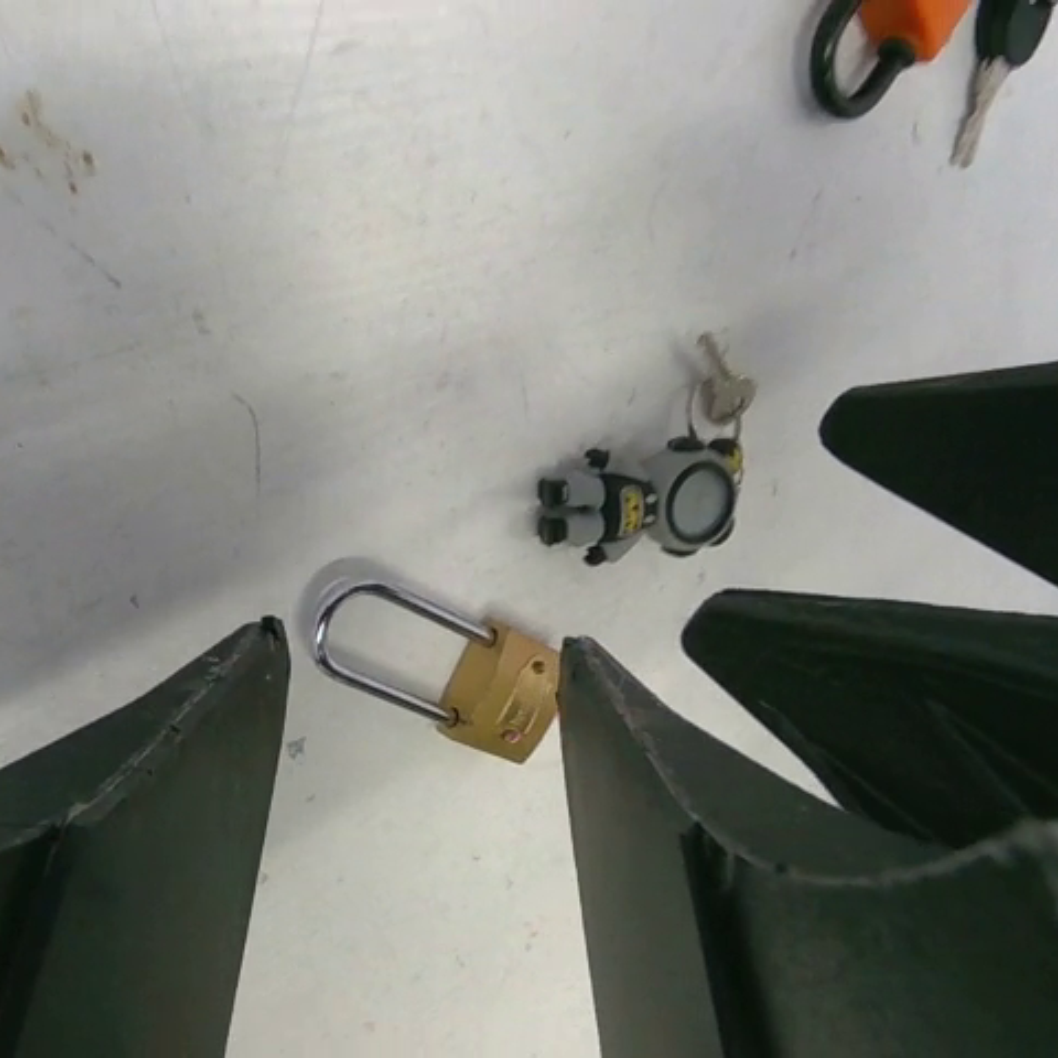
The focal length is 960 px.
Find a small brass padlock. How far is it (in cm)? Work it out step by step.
Location: (499, 706)
Opposite edges: (414, 712), (459, 614)
Apparent span = sqrt((459 - 414)^2 + (712 - 614)^2) = 108 px
Actual span: about 2.5 cm
Distance = focal length * actual span / apparent span = 960 * 2.5 / 108 = 22.2 cm
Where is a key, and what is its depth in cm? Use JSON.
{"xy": [1003, 49], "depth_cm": 29.4}
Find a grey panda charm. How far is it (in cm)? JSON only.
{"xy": [666, 497], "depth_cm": 23.7}
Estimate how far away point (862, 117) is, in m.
0.273
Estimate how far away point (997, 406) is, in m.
0.176
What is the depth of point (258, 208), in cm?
17.7
